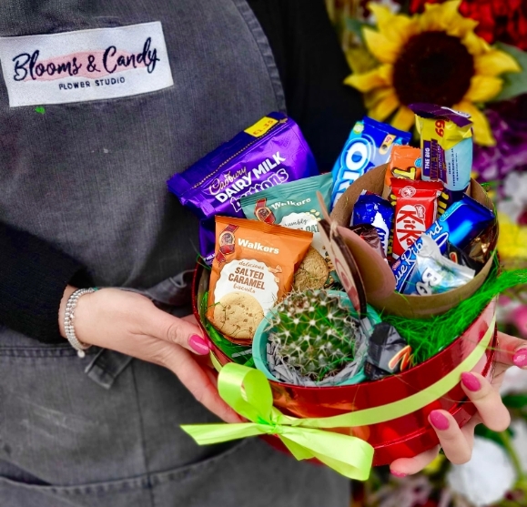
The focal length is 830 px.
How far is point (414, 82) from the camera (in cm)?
87.2
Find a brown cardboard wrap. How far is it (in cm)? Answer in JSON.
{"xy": [377, 275], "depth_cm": 62.1}
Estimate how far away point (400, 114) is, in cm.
89.5
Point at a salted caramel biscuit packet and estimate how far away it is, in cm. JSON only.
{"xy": [251, 273], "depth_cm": 70.7}
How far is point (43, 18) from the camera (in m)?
0.743
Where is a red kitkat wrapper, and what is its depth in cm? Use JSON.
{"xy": [412, 210], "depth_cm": 69.8}
